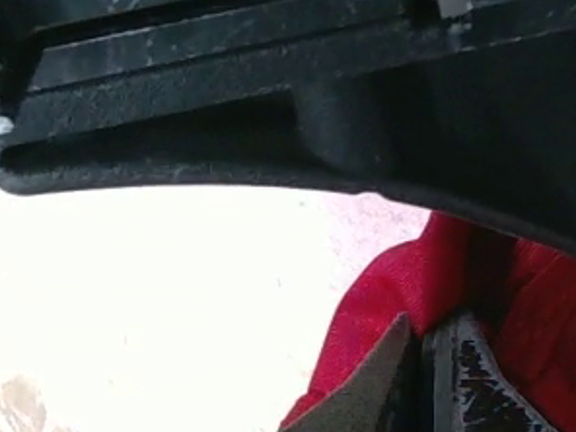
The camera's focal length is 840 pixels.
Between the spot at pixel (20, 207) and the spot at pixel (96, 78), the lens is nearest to the spot at pixel (96, 78).
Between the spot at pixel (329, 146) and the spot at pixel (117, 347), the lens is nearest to the spot at pixel (329, 146).
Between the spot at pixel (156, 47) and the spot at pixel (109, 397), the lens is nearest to the spot at pixel (156, 47).
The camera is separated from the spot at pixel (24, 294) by 26.9 cm.
